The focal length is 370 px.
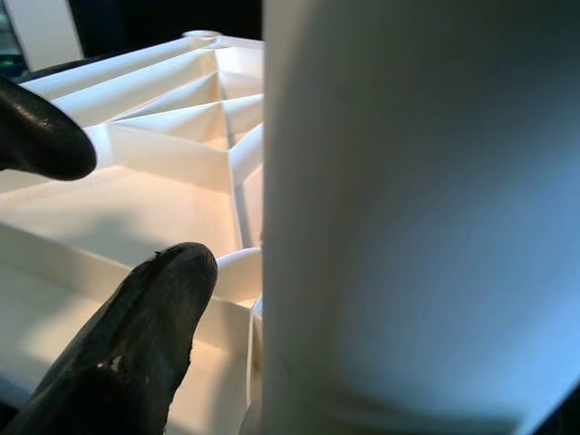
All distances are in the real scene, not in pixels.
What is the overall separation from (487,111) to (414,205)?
0.067 feet

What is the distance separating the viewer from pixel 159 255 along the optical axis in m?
0.08

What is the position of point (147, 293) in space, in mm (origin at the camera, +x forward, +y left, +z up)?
(66, 26, -14)

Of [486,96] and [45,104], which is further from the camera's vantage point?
[45,104]

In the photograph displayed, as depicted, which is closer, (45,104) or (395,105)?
(395,105)

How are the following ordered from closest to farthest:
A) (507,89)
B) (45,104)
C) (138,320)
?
(507,89)
(138,320)
(45,104)

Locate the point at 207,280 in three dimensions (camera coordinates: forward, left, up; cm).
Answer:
(8.7, 2.0, -1.6)

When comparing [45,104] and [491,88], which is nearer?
[491,88]

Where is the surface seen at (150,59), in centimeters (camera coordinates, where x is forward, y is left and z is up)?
(32.3, 12.6, 14.0)

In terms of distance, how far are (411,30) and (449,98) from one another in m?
0.01

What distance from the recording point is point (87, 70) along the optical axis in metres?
0.28

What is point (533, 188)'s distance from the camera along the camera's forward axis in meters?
0.05

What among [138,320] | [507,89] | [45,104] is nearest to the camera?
[507,89]

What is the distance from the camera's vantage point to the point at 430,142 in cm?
4.3

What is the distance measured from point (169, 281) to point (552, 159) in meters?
0.07

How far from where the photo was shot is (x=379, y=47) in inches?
1.85

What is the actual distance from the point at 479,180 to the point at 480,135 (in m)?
0.01

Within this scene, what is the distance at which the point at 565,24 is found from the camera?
0.05 m

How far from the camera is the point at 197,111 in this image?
23.4 centimetres

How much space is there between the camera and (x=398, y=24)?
51 millimetres

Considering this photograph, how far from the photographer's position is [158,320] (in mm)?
65
